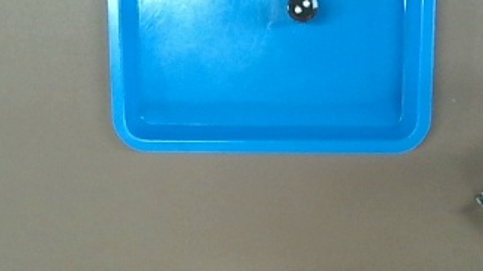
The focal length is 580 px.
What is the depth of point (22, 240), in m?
0.664
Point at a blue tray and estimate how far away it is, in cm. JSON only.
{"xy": [217, 65], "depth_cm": 62.3}
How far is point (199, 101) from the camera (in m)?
0.630
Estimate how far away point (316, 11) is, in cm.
56.2
